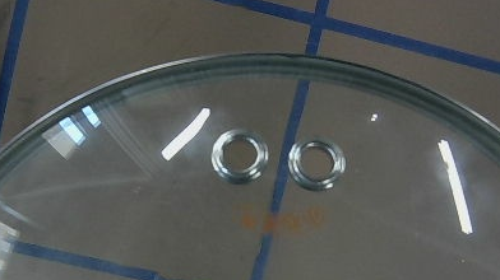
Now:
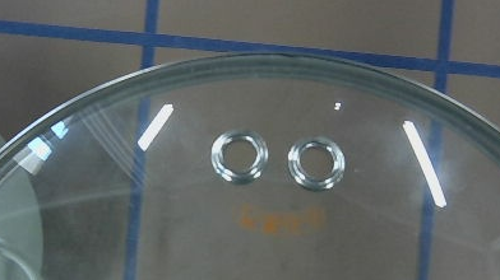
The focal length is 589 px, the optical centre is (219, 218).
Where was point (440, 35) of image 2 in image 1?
out of view
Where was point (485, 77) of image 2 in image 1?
[358, 38]
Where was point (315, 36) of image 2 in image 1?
out of view
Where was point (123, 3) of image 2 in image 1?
out of view
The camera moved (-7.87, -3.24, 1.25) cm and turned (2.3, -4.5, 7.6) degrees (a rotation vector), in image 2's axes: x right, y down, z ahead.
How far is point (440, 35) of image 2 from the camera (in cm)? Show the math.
Match in image 1: out of view, so can't triangulate
Depth ≈ 47.2 cm
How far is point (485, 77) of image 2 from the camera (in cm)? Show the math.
Match in image 1: (358, 38)
Lens distortion: small
With the camera's turn undone = (358, 38) rotated by (-2.3, 4.5, -7.6) degrees = (382, 40)
Shift in x = 382 − 485 = -103 px
Pixels from centre = 382 − 219 = 163 px
Depth = (focal length × move right − pixels from centre × move ahead) / shift = (589 × (-7.87) − 163 × 1.25) / (-103) = (-4635.43 − 203.75) / (-103) = -4839.18 / (-103) = 47.0 cm
